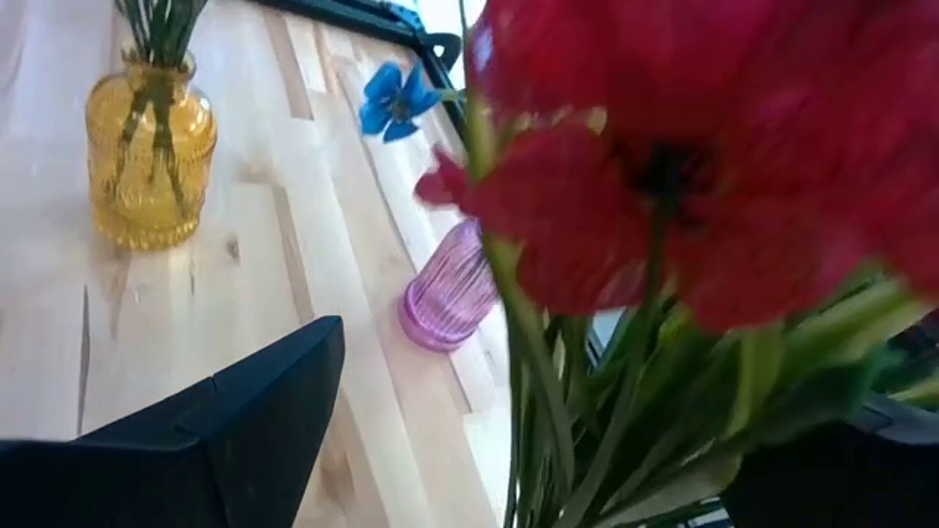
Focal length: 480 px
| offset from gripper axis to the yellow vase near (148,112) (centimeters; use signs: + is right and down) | (-18.4, -4.1) |
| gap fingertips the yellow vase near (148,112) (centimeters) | 25.7 |
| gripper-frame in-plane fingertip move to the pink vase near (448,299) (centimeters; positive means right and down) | (-2.4, 9.2) |
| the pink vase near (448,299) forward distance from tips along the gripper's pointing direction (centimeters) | 21.7 |
